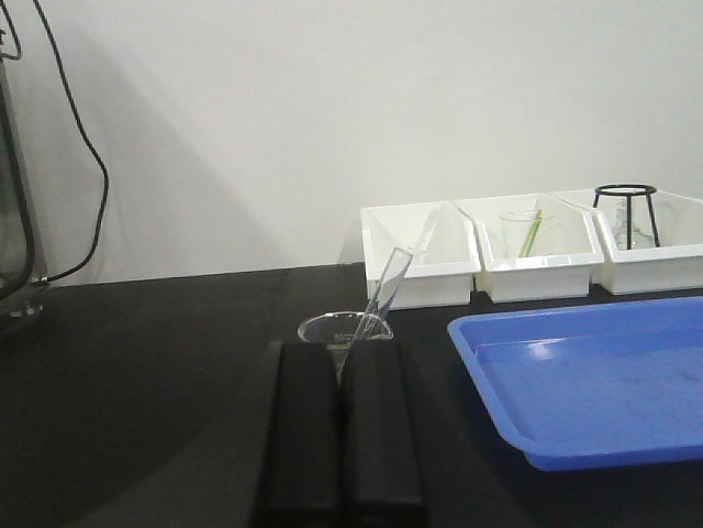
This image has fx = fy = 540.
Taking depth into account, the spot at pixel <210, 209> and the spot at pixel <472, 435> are 68.5 centimetres apart.
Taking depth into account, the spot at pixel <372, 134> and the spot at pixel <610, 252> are 43.8 centimetres apart.
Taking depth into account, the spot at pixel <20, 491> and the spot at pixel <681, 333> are 65.6 centimetres apart.
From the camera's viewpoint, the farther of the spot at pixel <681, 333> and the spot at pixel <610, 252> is the spot at pixel <610, 252>.
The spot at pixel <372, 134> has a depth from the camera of 96.0 centimetres.
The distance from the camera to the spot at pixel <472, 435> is 45.3 centimetres.
